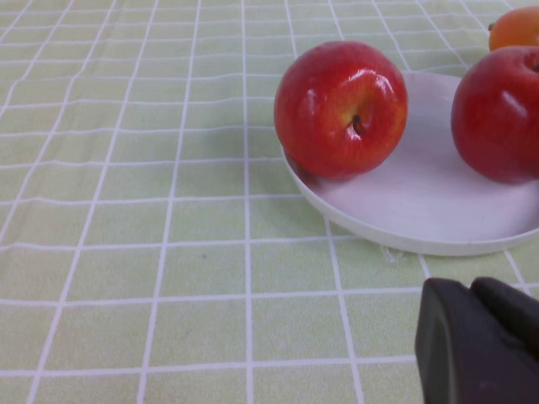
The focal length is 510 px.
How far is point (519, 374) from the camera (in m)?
0.072
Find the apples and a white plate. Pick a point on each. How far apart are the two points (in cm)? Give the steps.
Apples: pixel (341, 108), depth ≈ 28.2 cm
White plate: pixel (421, 203), depth ≈ 31.4 cm
Difference in the image plane ≈ 7.4 cm
Depth difference = 31.4 - 28.2 = 3.2 cm
Distance = sqrt(difference in the image plane^2 + depth difference^2) = sqrt(7.4^2 + 3.2^2) = 8.1 cm
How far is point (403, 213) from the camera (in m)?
0.308
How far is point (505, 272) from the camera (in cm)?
27.7
